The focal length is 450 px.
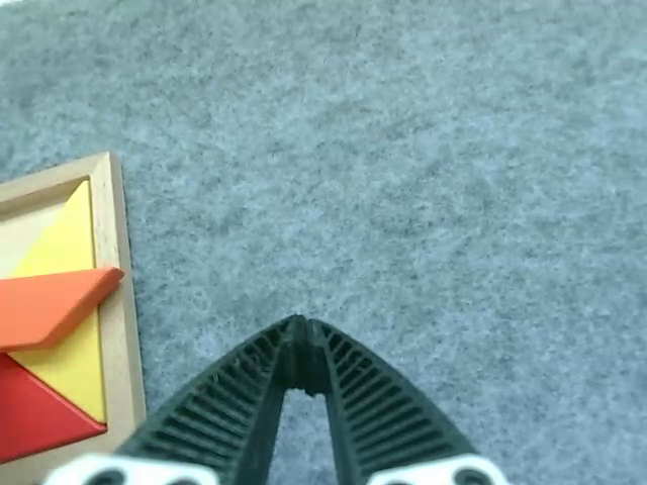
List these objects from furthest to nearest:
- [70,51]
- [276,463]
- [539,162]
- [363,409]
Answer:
[70,51] → [539,162] → [276,463] → [363,409]

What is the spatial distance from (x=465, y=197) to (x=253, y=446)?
4.51 inches

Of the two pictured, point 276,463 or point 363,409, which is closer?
point 363,409

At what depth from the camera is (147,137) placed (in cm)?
19.8

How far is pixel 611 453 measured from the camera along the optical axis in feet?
0.432

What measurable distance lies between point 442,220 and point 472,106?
51 millimetres

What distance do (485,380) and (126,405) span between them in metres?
0.115

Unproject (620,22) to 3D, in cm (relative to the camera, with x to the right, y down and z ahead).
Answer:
(11.6, -9.0, 18.5)

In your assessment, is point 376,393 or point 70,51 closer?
point 376,393

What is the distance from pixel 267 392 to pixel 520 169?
4.80 inches

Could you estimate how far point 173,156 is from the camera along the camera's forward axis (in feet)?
0.630

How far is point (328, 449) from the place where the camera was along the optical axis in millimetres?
142

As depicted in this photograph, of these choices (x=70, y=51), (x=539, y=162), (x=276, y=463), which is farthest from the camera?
(x=70, y=51)

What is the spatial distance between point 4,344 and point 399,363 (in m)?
0.130

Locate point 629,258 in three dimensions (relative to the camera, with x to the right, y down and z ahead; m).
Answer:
(0.097, 0.005, 0.151)

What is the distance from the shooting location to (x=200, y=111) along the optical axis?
19.9 centimetres

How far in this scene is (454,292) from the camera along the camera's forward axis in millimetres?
155

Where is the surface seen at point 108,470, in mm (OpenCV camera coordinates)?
(-38, 38, 76)

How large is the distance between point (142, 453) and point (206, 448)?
0.011 meters

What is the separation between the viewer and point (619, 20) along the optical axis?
185 millimetres

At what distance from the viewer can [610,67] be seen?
0.178 m

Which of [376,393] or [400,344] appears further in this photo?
[400,344]

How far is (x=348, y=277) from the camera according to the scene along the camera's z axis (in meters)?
0.162
